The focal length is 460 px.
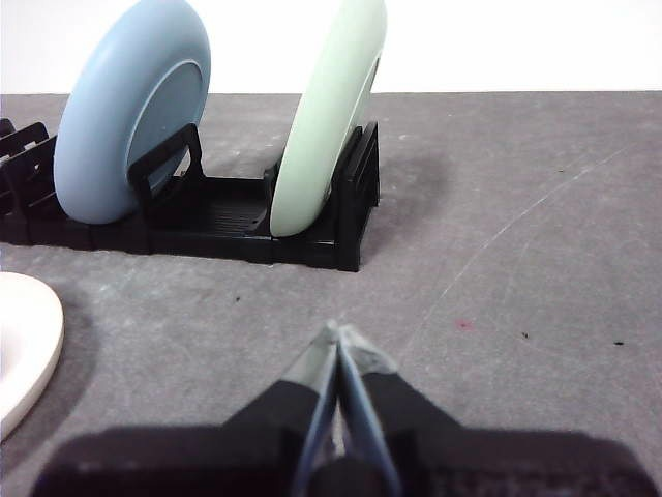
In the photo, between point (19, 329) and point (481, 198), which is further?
point (481, 198)

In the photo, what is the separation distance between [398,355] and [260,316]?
0.332 feet

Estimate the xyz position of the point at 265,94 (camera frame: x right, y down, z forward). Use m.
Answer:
(-0.126, -0.259, 0.794)

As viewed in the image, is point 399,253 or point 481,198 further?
point 481,198

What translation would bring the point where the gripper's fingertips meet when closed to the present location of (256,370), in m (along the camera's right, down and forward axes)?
(-0.051, 0.049, 0.151)

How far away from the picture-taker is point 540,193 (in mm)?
441

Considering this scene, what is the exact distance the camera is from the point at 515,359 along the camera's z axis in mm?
278

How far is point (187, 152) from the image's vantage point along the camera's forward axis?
0.508 meters

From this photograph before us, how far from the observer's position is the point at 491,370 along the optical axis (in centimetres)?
27.3

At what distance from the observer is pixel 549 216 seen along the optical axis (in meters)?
0.406

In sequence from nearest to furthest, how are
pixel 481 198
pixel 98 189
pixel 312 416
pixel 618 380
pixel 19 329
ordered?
pixel 312 416, pixel 618 380, pixel 19 329, pixel 98 189, pixel 481 198

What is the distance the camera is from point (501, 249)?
0.372 metres

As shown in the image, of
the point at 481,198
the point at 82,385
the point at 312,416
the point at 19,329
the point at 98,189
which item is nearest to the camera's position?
the point at 312,416

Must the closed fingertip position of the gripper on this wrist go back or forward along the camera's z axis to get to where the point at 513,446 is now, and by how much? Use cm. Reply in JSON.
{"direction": "back", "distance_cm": 7.8}

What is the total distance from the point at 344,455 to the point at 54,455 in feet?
0.501

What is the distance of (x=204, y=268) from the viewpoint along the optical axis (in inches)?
14.92

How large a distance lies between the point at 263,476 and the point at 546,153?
1.752 feet

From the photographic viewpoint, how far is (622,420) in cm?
24.0

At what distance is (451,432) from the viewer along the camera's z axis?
5.8cm

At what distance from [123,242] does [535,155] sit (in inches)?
16.73

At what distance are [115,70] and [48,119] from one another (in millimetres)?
567

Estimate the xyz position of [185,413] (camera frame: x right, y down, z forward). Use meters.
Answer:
(-0.086, 0.093, 0.262)

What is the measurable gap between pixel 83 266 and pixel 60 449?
0.183 metres

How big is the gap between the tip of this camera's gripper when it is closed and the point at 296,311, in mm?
197

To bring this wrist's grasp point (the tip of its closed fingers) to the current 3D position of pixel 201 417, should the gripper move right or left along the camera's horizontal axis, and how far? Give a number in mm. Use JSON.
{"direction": "left", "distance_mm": 76}

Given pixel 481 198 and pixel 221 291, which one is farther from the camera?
pixel 481 198

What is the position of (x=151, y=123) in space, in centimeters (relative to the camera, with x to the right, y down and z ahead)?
(-14.7, -9.7, 36.7)
